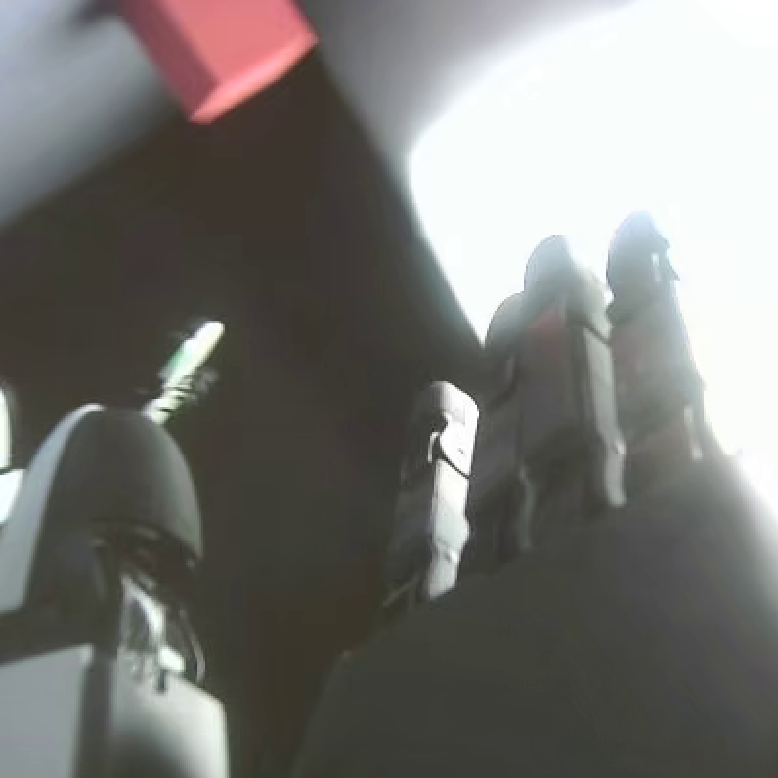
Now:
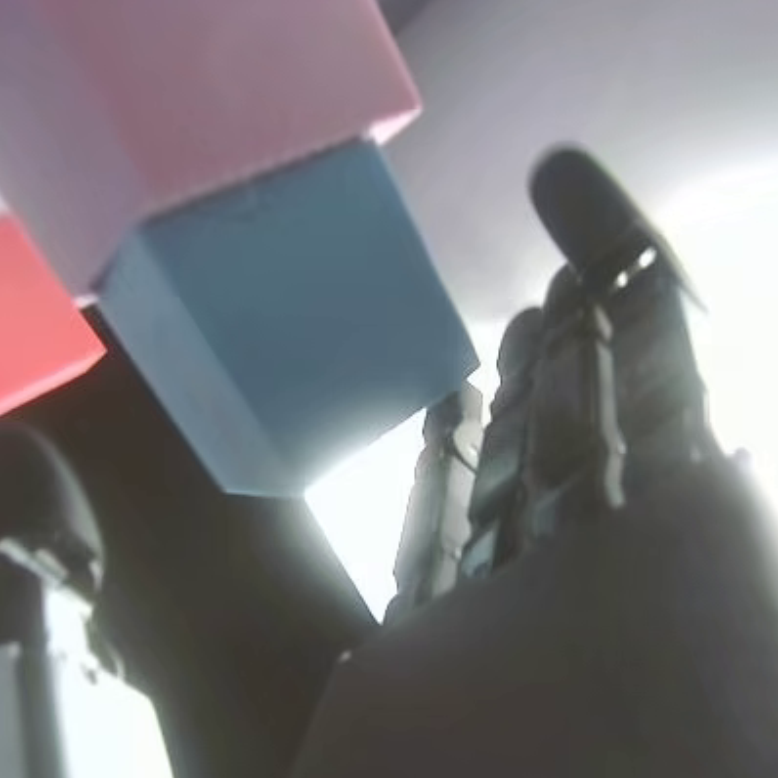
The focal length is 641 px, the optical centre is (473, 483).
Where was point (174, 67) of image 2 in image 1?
out of view
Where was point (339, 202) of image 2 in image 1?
out of view
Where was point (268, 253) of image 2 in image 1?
out of view
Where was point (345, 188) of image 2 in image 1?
out of view
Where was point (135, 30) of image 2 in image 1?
out of view
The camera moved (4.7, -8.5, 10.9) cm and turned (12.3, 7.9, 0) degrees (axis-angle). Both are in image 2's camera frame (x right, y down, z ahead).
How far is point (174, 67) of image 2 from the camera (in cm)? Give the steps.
Same point in image 1: out of view, so can't triangulate
Estimated depth ≈ 10.8 cm
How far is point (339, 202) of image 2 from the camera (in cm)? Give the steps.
Same point in image 1: out of view, so can't triangulate
Estimated depth ≈ 13.4 cm
